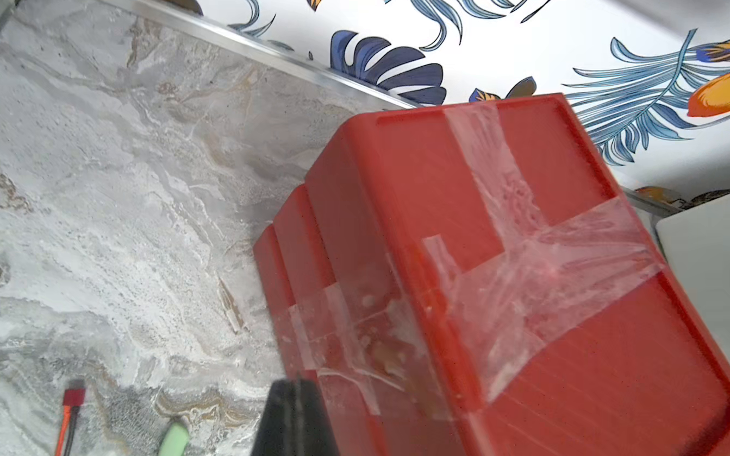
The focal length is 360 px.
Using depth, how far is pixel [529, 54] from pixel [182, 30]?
44.4 cm.

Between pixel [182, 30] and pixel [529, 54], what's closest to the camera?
Pixel [182, 30].

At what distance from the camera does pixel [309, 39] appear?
47.7 cm.

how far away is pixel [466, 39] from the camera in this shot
48.5 cm.

